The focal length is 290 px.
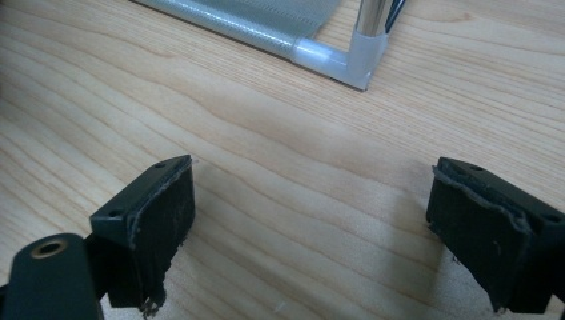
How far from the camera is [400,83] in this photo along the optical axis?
0.435 ft

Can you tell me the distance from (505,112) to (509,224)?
0.088 m

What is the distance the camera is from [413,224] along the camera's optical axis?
0.339ft

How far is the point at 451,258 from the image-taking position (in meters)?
0.098

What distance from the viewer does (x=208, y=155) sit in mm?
116

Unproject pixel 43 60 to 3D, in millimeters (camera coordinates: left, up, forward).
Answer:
(116, 48, 140)

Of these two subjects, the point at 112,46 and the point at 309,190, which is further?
the point at 112,46

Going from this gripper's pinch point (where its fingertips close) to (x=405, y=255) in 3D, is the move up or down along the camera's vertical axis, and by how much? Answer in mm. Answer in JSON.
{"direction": "down", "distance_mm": 26}

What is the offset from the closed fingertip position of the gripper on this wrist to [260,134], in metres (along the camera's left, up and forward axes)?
(0.018, 0.017, 0.008)

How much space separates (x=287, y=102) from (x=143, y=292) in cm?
9.1

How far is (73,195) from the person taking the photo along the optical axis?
0.109 meters

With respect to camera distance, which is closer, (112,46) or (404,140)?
(404,140)

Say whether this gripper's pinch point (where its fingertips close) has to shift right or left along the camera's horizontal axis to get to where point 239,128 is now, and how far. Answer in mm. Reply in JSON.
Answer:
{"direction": "left", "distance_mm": 27}

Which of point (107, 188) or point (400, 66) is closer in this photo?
point (107, 188)

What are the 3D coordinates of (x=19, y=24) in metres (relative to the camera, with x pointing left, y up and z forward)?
(0.138, 0.071, 0.151)

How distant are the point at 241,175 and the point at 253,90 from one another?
4.2 cm

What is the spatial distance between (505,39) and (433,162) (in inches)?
3.42

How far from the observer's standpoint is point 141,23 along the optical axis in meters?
0.152

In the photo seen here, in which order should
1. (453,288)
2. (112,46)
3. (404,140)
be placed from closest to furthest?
(453,288)
(404,140)
(112,46)

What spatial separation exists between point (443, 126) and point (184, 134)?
10.9cm

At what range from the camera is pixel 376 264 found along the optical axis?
97 millimetres

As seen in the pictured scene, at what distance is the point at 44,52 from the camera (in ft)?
0.467

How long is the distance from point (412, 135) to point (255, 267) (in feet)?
0.268

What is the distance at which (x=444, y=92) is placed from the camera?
130 mm

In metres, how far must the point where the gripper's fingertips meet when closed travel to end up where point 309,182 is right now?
0.003

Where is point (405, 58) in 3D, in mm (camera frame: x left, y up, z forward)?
(-60, 49, 140)

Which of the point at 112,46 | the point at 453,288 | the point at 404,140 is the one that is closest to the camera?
the point at 453,288
